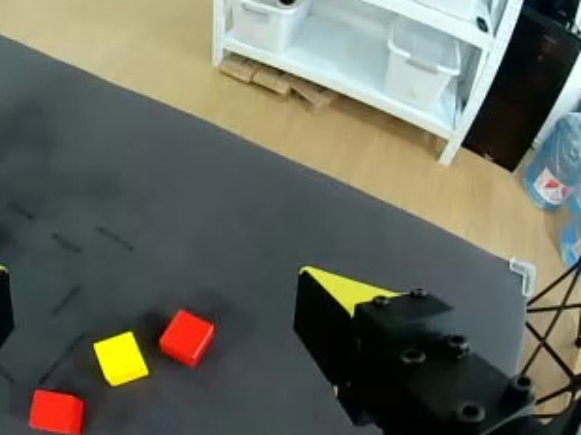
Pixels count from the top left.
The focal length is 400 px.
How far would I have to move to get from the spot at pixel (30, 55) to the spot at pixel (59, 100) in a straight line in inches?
I get 5.5 inches.
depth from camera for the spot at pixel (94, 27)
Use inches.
The camera is 67.5 inches from the spot at pixel (94, 27).
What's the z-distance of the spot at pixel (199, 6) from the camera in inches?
Its depth is about 77.4 inches.
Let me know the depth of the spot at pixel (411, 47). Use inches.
54.5 inches.
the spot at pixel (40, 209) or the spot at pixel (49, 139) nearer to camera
Should be the spot at pixel (40, 209).
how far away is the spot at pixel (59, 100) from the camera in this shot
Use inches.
I'd estimate 16.8 inches.
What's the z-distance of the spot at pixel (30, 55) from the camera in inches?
Roughly 18.4 inches.
